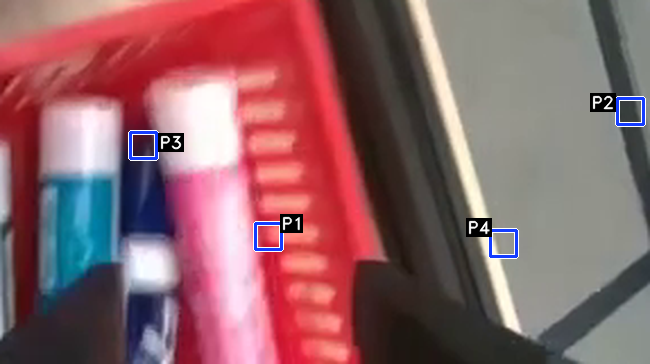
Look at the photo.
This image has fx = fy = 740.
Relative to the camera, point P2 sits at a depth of 1835mm.
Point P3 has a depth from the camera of 164mm.
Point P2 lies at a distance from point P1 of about 1807mm.
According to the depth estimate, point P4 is 1585mm from the camera.
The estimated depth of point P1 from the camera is 172mm.
